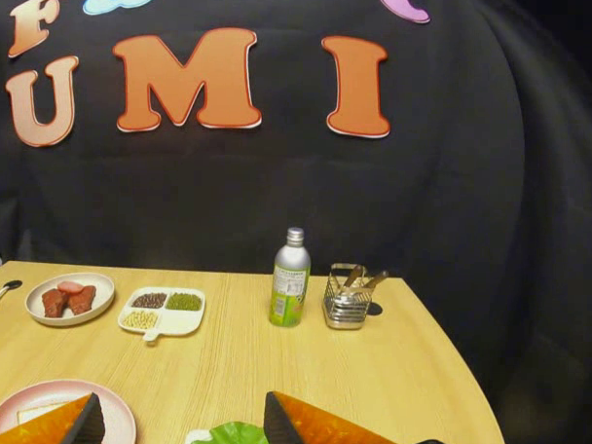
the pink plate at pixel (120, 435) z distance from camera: 248 millimetres
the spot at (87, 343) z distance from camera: 427 millimetres
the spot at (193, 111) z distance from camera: 740 millimetres
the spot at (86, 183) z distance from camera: 787 millimetres
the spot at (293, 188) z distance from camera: 801 millimetres
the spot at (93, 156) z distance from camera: 762 millimetres
